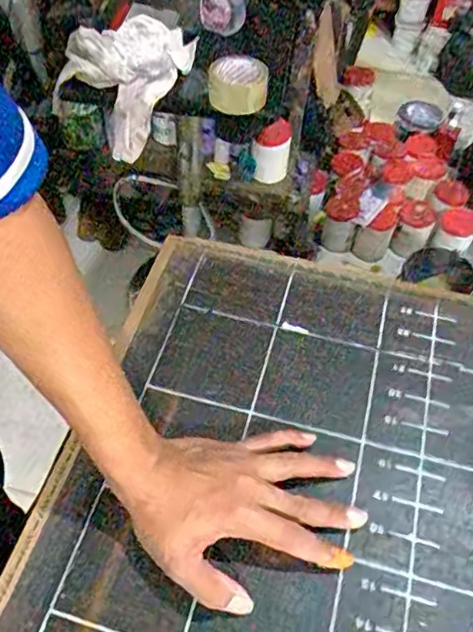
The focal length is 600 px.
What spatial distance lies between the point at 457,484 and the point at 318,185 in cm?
151.4

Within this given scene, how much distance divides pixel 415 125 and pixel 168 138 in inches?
34.84

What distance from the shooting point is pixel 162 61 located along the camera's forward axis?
1041 millimetres

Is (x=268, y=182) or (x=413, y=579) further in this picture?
(x=268, y=182)

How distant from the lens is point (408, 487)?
504mm

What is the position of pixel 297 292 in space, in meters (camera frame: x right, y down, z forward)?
(0.064, -0.024, 0.632)

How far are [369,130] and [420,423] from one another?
5.407 feet

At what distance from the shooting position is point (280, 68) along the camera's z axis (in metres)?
1.492

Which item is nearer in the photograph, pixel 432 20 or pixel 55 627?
pixel 55 627

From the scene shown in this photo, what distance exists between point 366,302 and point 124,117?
1.966 feet

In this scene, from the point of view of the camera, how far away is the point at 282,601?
0.447 meters

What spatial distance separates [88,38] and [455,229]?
48.64 inches

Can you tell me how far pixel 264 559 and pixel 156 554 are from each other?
3.39 inches

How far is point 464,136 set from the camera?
6.508 ft

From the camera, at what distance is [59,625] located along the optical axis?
0.434 metres

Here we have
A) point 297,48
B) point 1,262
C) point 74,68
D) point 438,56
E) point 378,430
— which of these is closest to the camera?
point 1,262

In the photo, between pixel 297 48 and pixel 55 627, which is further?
pixel 297 48

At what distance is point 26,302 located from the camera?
0.396 m

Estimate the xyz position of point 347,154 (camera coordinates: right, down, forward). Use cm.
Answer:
(38.0, -55.6, 206.6)

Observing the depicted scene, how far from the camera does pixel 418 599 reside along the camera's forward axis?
453 mm

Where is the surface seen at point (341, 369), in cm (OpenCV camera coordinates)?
(9.9, 5.0, 57.4)

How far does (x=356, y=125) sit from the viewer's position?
6.618 ft

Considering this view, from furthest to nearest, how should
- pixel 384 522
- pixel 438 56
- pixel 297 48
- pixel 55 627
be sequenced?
pixel 438 56
pixel 297 48
pixel 384 522
pixel 55 627
